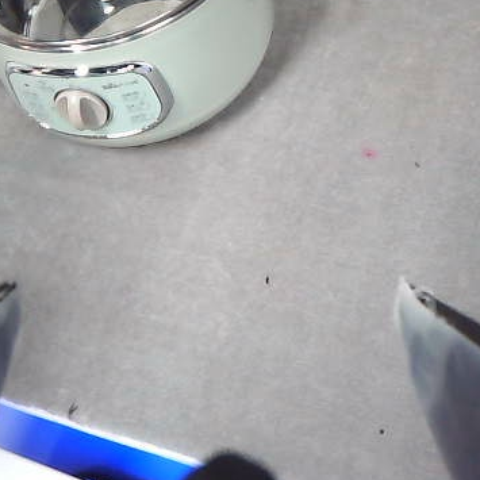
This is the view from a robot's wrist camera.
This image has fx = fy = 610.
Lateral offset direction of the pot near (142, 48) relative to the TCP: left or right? left
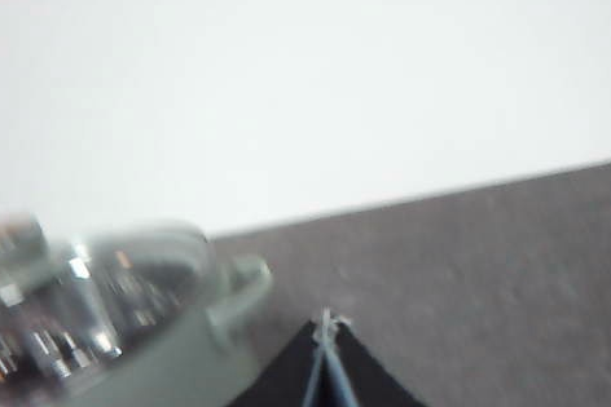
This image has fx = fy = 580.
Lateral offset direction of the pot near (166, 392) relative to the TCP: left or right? left
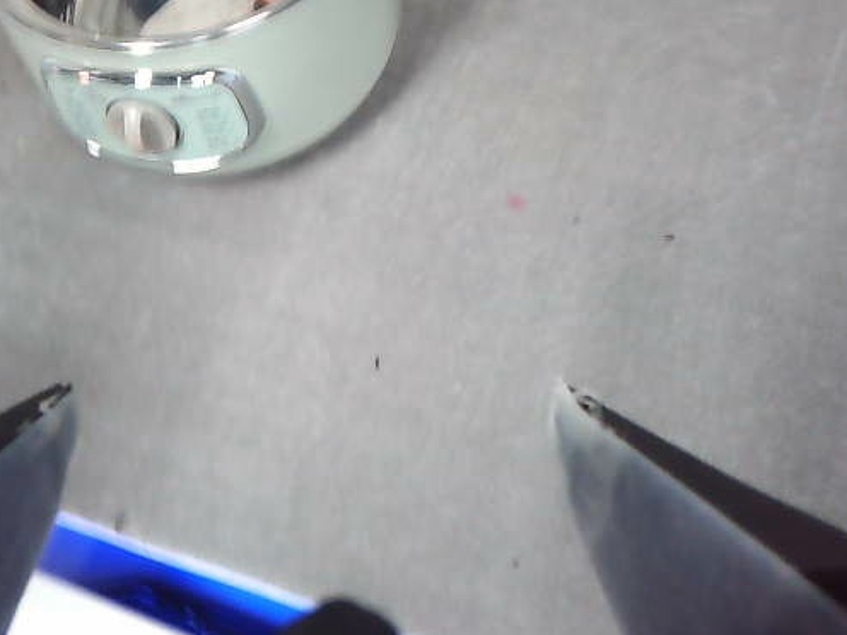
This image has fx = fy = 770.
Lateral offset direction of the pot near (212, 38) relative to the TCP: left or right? left
